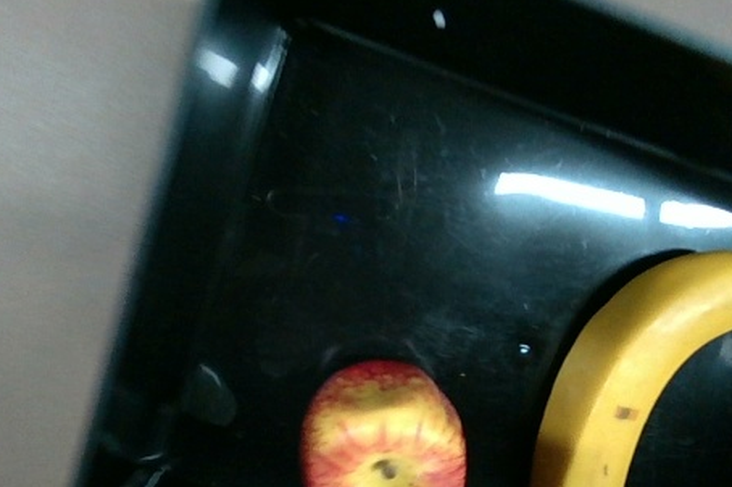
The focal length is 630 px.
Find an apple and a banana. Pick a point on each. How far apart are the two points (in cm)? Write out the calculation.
Apple: pixel (384, 441), depth: about 24.0 cm
Banana: pixel (692, 297), depth: about 26.4 cm
Offset in the image plane: about 14.3 cm
Depth offset = 26.4 - 24.0 = 2.4 cm
Total distance = sqrt(offset in the image plane^2 + depth offset^2) = sqrt(14.3^2 + 2.4^2) = 14.5 cm
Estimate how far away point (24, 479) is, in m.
0.30
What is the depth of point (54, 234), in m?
0.28
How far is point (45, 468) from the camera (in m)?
0.30
